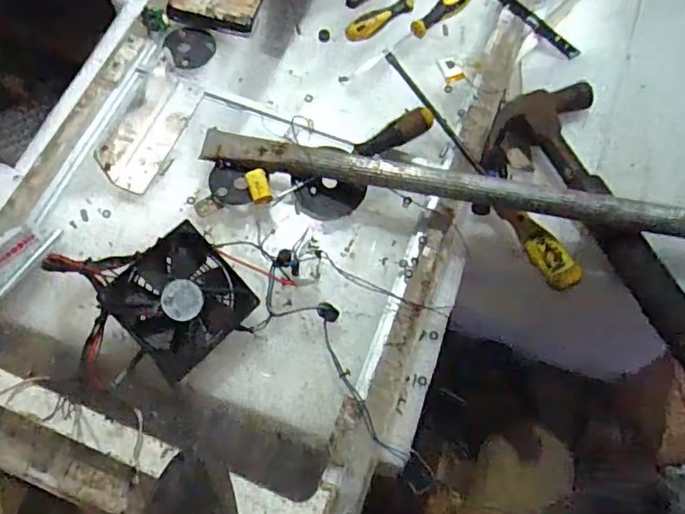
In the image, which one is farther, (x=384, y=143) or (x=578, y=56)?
(x=578, y=56)

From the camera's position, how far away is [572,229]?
20.00 inches

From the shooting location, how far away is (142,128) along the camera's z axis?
522 millimetres

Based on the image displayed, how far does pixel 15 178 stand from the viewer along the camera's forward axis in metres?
0.517

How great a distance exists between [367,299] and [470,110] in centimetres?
23.2

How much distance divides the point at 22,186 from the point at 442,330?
0.417 m

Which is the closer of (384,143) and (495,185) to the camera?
(495,185)

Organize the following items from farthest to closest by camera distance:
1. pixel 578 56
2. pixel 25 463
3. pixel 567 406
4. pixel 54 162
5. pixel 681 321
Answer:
pixel 567 406
pixel 578 56
pixel 54 162
pixel 681 321
pixel 25 463

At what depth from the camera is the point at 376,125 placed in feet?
1.758

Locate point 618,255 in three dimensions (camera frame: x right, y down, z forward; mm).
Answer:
(239, -1, 489)

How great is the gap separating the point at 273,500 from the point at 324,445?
0.057 m

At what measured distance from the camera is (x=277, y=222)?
1.617 ft

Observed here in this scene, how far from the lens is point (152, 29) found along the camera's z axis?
1.872 ft

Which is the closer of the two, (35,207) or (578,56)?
(35,207)

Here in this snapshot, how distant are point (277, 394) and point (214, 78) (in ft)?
1.089

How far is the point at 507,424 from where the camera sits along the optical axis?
2.350 ft

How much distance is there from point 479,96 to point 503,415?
408 mm

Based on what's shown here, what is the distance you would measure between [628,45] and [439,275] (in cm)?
33.5

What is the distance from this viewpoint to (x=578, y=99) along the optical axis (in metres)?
0.550

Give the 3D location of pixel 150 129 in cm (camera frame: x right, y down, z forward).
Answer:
(-19.0, -12.6, 52.5)

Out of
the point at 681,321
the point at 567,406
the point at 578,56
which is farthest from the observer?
the point at 567,406

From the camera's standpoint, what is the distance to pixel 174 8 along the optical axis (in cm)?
56.8

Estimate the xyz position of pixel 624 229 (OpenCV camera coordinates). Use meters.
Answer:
(0.237, -0.023, 0.475)
